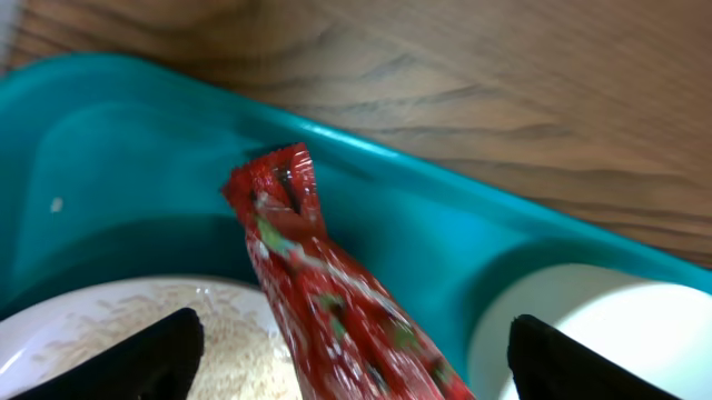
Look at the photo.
### What's the distance from my viewpoint to point <168, 222> (inches)? Roughly is fine.
6 inches

### What's the distance from my viewpoint to point <444, 373> (inches)? Roughly is fine.
5 inches

### What's the distance from my viewpoint to point <270, 365> (inches)? Roughly is fine.
6 inches

### What's the distance from my viewpoint to point <344, 121> (inches)? Roughly is fine.
6 inches

### What's the distance from my viewpoint to point <106, 132> (inches)? Roughly is fine.
5 inches

### What's the distance from my viewpoint to point <545, 167> (inches)? Roughly is fine.
7 inches

### What's the as-the-crow-flies distance from point <545, 167> to point <344, 121> (inches)? Roughly is fine.
4 inches

### Give the depth of point <42, 283> relative to the camera. (Unit: inches) Roughly is fine.
6 inches

